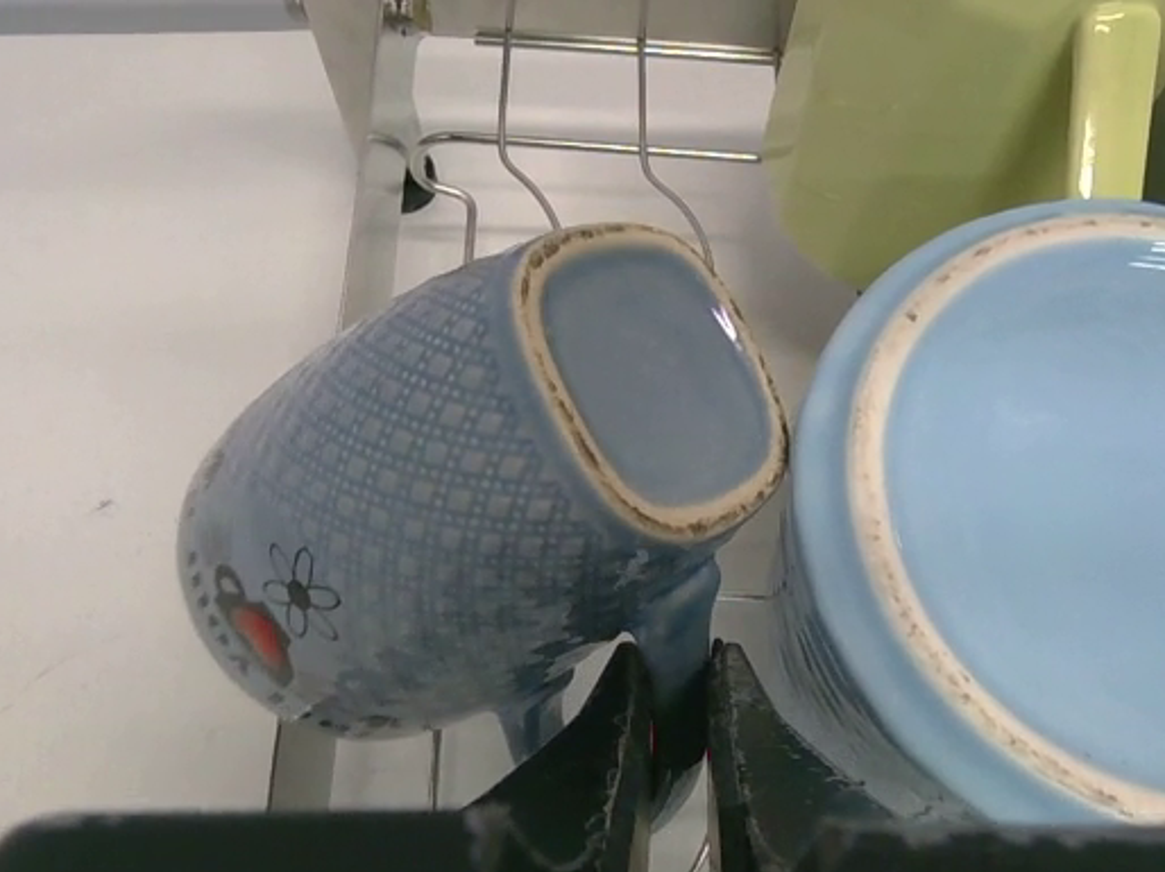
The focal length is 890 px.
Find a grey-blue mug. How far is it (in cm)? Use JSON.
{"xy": [495, 485], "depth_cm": 10.5}
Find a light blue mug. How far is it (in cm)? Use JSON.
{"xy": [1093, 583], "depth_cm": 11.3}
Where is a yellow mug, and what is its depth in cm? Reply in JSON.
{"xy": [923, 118], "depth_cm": 17.0}
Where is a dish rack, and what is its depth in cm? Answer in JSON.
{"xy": [368, 44], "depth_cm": 22.3}
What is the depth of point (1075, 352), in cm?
12.4
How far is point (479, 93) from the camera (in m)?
0.292
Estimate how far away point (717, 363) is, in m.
0.116
